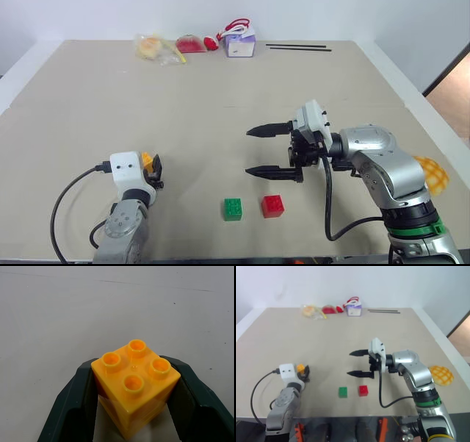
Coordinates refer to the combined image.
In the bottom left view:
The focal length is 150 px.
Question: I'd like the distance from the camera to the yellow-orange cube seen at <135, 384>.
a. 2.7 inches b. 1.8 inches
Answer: a

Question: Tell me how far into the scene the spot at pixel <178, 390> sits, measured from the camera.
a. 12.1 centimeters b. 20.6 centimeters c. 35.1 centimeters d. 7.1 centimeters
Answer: d

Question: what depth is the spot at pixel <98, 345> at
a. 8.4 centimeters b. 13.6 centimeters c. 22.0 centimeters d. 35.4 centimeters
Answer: b

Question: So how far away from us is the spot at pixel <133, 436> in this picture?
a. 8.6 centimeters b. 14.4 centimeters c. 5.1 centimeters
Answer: a

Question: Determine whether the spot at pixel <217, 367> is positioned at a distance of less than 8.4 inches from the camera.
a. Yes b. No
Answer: a

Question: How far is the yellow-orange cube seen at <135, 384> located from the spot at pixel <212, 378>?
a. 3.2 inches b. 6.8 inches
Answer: a

